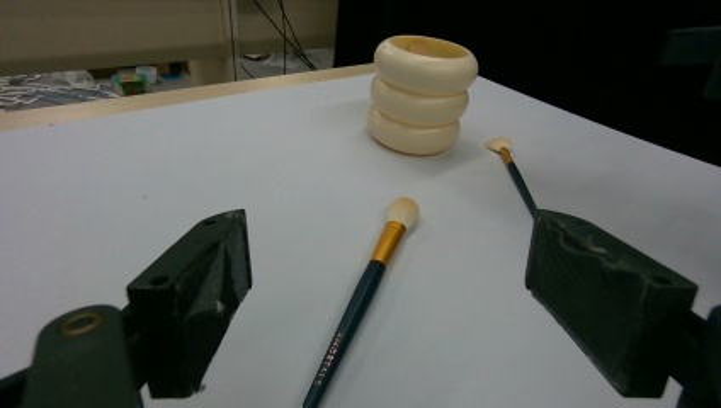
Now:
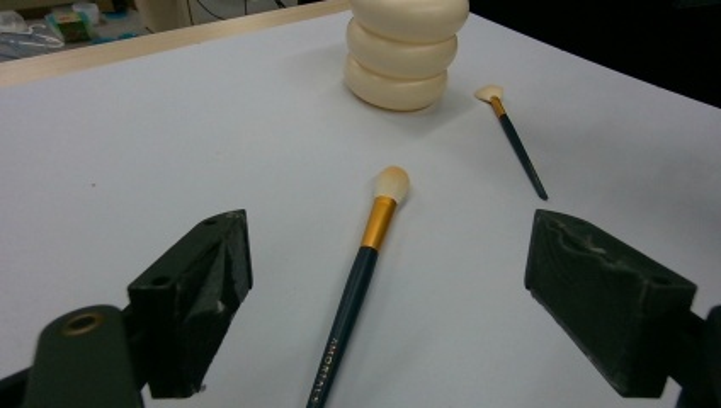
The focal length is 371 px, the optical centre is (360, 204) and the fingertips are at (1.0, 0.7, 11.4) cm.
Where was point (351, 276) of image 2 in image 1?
[359, 285]
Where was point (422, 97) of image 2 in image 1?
[436, 143]
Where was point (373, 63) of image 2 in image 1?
[393, 112]
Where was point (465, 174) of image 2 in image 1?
[472, 209]
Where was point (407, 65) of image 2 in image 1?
[423, 114]
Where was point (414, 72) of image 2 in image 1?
[429, 120]
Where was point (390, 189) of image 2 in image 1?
[400, 215]
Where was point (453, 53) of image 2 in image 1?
[464, 106]
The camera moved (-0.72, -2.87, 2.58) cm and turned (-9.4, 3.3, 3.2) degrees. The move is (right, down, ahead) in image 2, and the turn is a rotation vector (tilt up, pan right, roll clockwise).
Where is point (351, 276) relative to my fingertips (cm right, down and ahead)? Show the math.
Match in image 1: (359, 285)
Lens distortion: small
Corrected for the turn = (359, 285) rotated by (9.4, -3.3, -3.2) degrees = (341, 224)
Shift in y = 224 - 276 = -52 px
Pixels from centre = 224 - 204 = 20 px
Depth = (focal length × move down - pixels from centre × move ahead) / shift = (371 × (-2.87) - 20 × 2.58) / (-52) = (-1064.77 - 51.6) / (-52) = -1116.37 / (-52) = 21.5 cm
Right of the camera = (x - centre x) × depth / focal length = (351 - 360) × 21.5 / 371 = -0.5 cm
Down from the camera = (y - centre y) × depth / focal length = (276 - 204) × 21.5 / 371 = 4.2 cm
Offset = (right, down, depth) - fingertips = (-0.5, 4.2, 21.5) - (1.0, 0.7, 11.4) = (-1.5, 3.5, 10.1) cm
If I closed now, would that point be between the fingertips? no
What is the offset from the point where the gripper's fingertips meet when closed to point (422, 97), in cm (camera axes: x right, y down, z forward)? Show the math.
Match in image 1: (436, 143)
Lens distortion: small
Corrected for the turn = (436, 143) rotated by (9.4, -3.3, -3.2) degrees = (411, 75)
Shift in y = 75 - 97 = -22 px
Pixels from centre = 75 - 204 = -129 px
Depth = (focal length × move down - pixels from centre × move ahead) / shift = (371 × (-2.87) - (-129) × 2.58) / (-22) = (-1064.77 - (-332.82)) / (-22) = -731.95 / (-22) = 33.3 cm
Right of the camera = (x - centre x) × depth / focal length = (422 - 360) × 33.3 / 371 = 5.6 cm
Down from the camera = (y - centre y) × depth / focal length = (97 - 204) × 33.3 / 371 = -9.6 cm
Offset = (right, down, depth) - fingertips = (5.6, -9.6, 33.3) - (1.0, 0.7, 11.4) = (4.6, -10.3, 21.9) cm
If I closed now, would that point be between the fingertips? no
